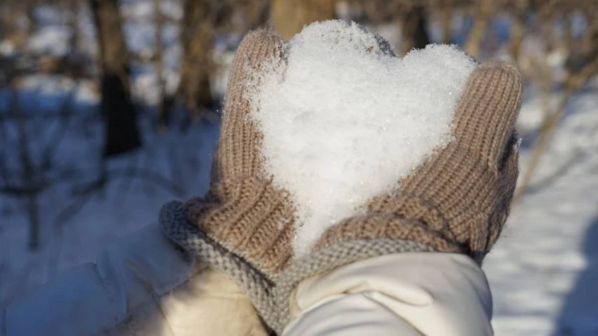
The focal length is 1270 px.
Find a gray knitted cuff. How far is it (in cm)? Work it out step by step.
Position in the image: (218, 258)
Edge pixels: (161, 209), (278, 318)
Apparent span = sqrt((278 - 161)**2 + (318 - 209)**2) = 160 px
True span ~ 11.8 cm
Distance = focal length * true span / apparent span = 1270 * 11.8 / 160 = 93.7 cm
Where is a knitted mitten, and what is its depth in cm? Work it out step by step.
Position in the image: (240, 191)
Edge pixels: (250, 34), (256, 307)
Apparent span = sqrt((256 - 250)**2 + (307 - 34)**2) = 273 px
True span ~ 20.5 cm
Distance = focal length * true span / apparent span = 1270 * 20.5 / 273 = 95.4 cm
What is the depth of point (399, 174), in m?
0.924
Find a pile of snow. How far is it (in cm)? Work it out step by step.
Position in the image: (351, 118)
Edge pixels: (276, 184), (453, 46)
Apparent span = sqrt((453 - 276)**2 + (184 - 46)**2) = 224 px
True span ~ 17.1 cm
Distance = focal length * true span / apparent span = 1270 * 17.1 / 224 = 97.0 cm
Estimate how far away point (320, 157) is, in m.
0.942
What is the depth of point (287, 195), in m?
0.956
